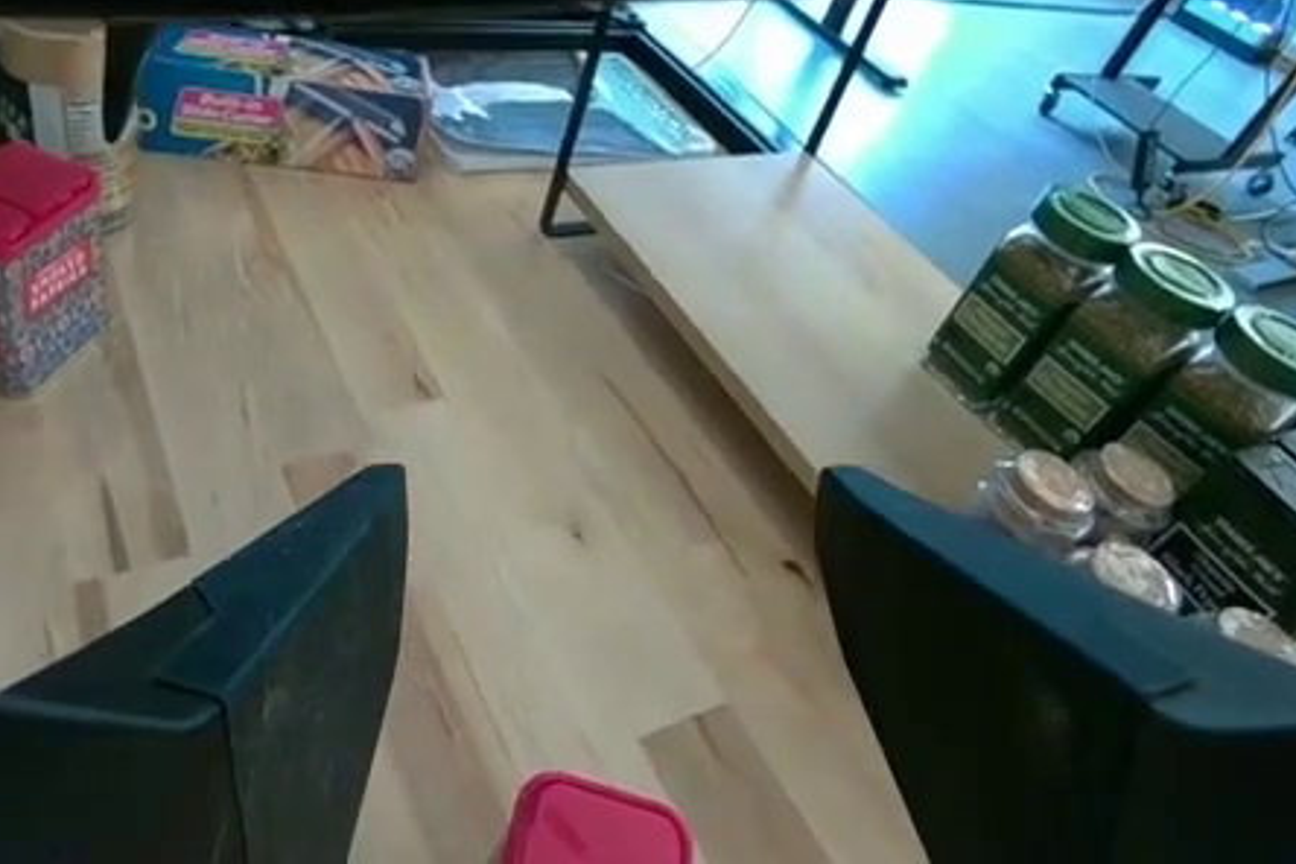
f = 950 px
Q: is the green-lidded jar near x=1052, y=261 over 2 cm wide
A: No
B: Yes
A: B
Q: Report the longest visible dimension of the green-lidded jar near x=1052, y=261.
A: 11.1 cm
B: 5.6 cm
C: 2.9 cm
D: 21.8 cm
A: A
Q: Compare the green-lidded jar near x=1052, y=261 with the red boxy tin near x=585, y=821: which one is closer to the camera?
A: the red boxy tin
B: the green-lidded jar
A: A
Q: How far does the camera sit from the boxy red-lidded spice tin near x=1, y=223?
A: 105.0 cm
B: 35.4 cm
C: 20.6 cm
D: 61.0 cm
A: B
